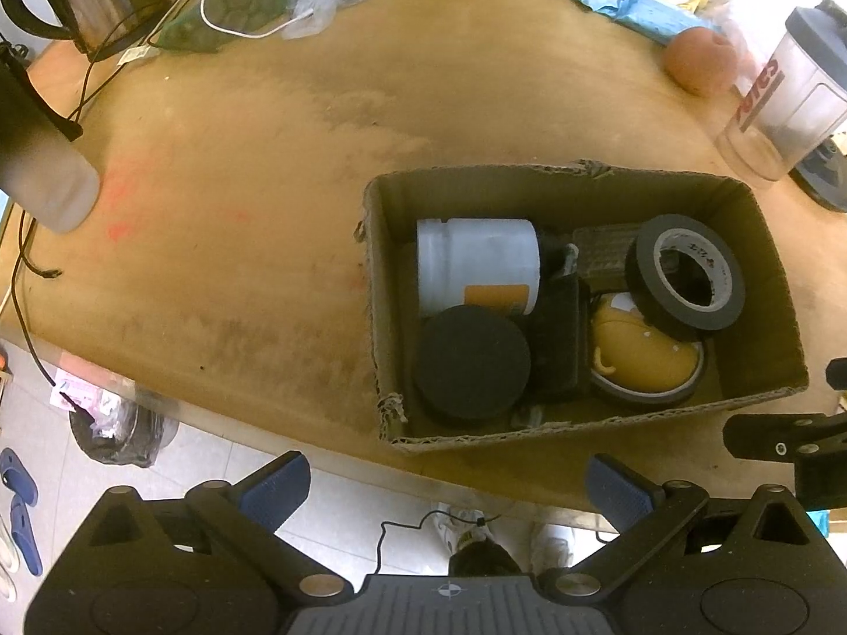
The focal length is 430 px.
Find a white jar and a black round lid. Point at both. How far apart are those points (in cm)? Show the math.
White jar: pixel (480, 262), depth ≈ 21.0 cm
Black round lid: pixel (473, 354), depth ≈ 20.7 cm
Offset across the image ≈ 4.5 cm
Depth offset = 21.0 − 20.7 = 0.3 cm
Total distance = √(offset across the image² + depth offset²) = √(4.5² + 0.3²) = 4.5 cm
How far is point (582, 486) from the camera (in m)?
0.239
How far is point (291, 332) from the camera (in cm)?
25.5
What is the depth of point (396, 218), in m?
0.227
